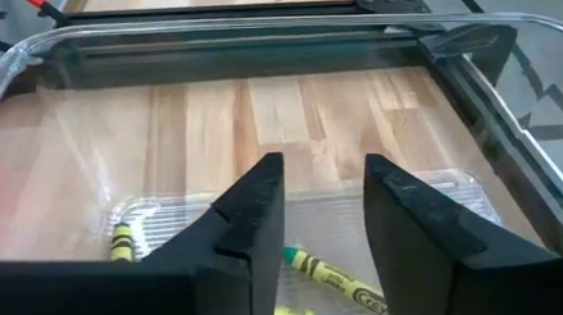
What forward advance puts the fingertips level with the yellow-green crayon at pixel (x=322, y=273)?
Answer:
0.058 m ahead.
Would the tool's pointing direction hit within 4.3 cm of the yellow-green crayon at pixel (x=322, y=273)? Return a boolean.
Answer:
False
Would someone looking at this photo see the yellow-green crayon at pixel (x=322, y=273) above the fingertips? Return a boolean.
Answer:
False.
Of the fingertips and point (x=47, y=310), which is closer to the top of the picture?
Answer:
The fingertips are nearer the top of the picture than point (x=47, y=310).
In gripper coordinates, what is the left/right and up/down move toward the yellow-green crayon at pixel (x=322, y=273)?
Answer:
Move 0.003 m right and 0.085 m down.
